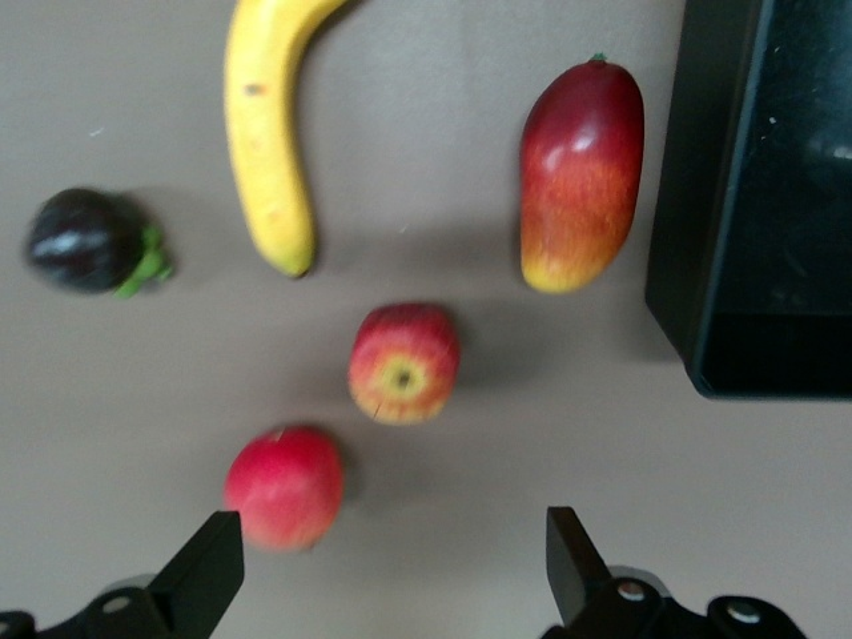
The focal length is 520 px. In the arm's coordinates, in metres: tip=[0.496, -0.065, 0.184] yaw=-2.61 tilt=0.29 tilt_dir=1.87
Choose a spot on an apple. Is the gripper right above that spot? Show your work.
Apple: pixel (404, 364)
Where the gripper would land: (427, 349)
Offset right in the picture ≈ -0.014 m
Offset up in the picture ≈ -0.008 m
Picture right, in the arm's axes = (cos(yaw), sin(yaw)) = (cos(-2.61), sin(-2.61)) = (-0.862, -0.507)
Picture up, in the arm's axes = (-sin(yaw), cos(yaw)) = (0.507, -0.862)
Move = offset right × picture right + offset up × picture up = -0.014 × (-0.862, -0.507) + (-0.008) × (0.507, -0.862) = (0.008, 0.014) m
Goal = tip + move = (0.496, -0.065) + (0.008, 0.014) = (0.504, -0.051) m
Length of the move = √(0.008² + 0.014²) = 0.016 m
Lined up (within 0.02 m)? 0.016 < 0.02, so yes
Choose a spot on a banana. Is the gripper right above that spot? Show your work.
Banana: pixel (265, 148)
Where the gripper would land: (427, 349)
Offset right in the picture ≈ -0.087 m
Offset up in the picture ≈ 0.108 m
Picture right, in the arm's axes = (cos(yaw), sin(yaw)) = (cos(-2.61), sin(-2.61)) = (-0.862, -0.507)
Picture up, in the arm's axes = (-sin(yaw), cos(yaw)) = (0.507, -0.862)
Move = offset right × picture right + offset up × picture up = -0.087 × (-0.862, -0.507) + 0.108 × (0.507, -0.862) = (0.130, -0.049) m
Goal = tip + move = (0.496, -0.065) + (0.130, -0.049) = (0.626, -0.114) m
Length of the move = √(0.130² + (-0.049)²) = 0.139 m
Lined up (within 0.02 m)? 0.139 ≥ 0.02, so no
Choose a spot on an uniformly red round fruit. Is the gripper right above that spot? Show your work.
Uniformly red round fruit: pixel (284, 486)
Where the gripper would land: (427, 349)
Offset right in the picture ≈ -0.092 m
Offset up in the picture ≈ -0.092 m
Picture right, in the arm's axes = (cos(yaw), sin(yaw)) = (cos(-2.61), sin(-2.61)) = (-0.862, -0.507)
Picture up, in the arm's axes = (-sin(yaw), cos(yaw)) = (0.507, -0.862)
Move = offset right × picture right + offset up × picture up = -0.092 × (-0.862, -0.507) + (-0.092) × (0.507, -0.862) = (0.033, 0.126) m
Goal = tip + move = (0.496, -0.065) + (0.033, 0.126) = (0.529, 0.061) m
Length of the move = √(0.033² + 0.126²) = 0.130 m
Lined up (within 0.02 m)? 0.130 ≥ 0.02, so no
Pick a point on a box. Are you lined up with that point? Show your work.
Box: pixel (774, 200)
Where the gripper would land: (427, 349)
Offset right in the picture ≈ 0.204 m
Offset up in the picture ≈ 0.073 m
Picture right, in the arm's axes = (cos(yaw), sin(yaw)) = (cos(-2.61), sin(-2.61)) = (-0.862, -0.507)
Picture up, in the arm's axes = (-sin(yaw), cos(yaw)) = (0.507, -0.862)
Move = offset right × picture right + offset up × picture up = 0.204 × (-0.862, -0.507) + 0.073 × (0.507, -0.862) = (-0.139, -0.166) m
Goal = tip + move = (0.496, -0.065) + (-0.139, -0.166) = (0.357, -0.231) m
Length of the move = √((-0.139)² + (-0.166)²) = 0.217 m
Lined up (within 0.02 m)? 0.217 ≥ 0.02, so no
